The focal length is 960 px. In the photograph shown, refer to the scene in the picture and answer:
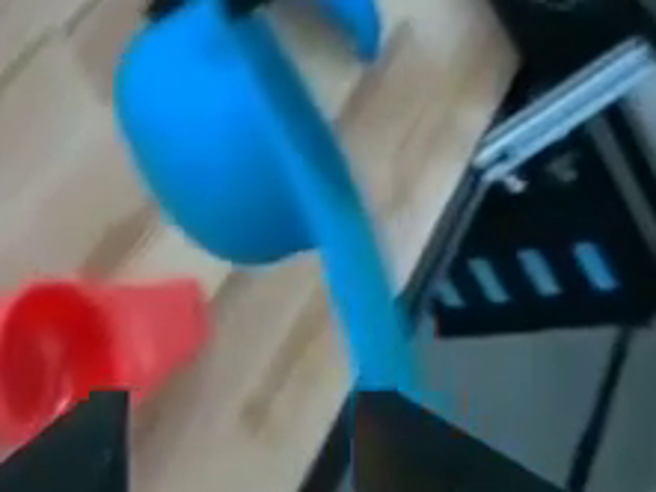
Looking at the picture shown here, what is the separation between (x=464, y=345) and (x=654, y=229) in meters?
1.355

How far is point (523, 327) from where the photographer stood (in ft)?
2.675

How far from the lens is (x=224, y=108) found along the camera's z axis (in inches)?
7.49

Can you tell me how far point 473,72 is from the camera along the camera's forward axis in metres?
0.617

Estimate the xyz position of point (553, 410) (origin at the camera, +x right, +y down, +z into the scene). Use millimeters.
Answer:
(507, 382, 2324)

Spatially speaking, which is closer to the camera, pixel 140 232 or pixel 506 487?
pixel 506 487

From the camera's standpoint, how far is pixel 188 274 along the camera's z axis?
0.409 m

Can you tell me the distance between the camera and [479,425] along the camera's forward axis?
2068mm

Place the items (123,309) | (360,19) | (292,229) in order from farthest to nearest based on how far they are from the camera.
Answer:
(360,19) → (123,309) → (292,229)

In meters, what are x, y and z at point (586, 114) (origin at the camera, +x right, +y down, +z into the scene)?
(0.153, -0.080, 0.619)

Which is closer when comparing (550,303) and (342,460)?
(342,460)

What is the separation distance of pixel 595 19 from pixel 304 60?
234 millimetres

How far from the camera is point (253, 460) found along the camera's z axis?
422mm

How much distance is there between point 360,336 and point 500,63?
1.620ft

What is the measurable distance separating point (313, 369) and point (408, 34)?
0.705ft

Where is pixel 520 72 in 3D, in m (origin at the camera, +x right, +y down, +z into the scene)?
(0.122, -0.113, 0.663)

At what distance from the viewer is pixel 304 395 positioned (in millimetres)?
453

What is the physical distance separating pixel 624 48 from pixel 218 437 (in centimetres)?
36.6

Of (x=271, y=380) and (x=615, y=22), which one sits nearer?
(x=271, y=380)

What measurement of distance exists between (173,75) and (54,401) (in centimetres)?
18.2

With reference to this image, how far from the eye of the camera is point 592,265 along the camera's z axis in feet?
2.461

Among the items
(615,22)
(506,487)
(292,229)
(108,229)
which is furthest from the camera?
(615,22)

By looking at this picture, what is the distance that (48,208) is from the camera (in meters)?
0.358
